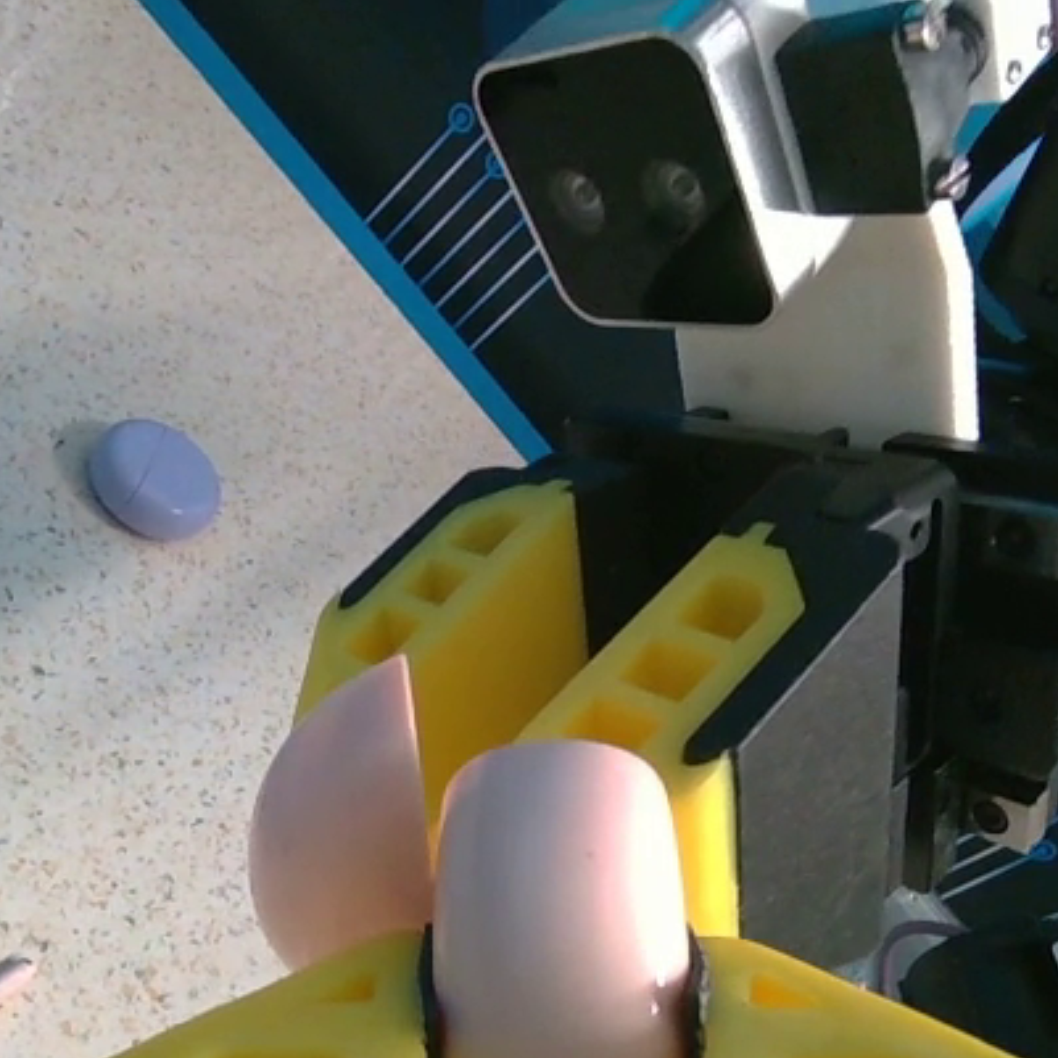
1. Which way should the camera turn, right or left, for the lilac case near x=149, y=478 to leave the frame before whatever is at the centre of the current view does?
right
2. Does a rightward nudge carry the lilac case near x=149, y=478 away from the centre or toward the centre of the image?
toward the centre
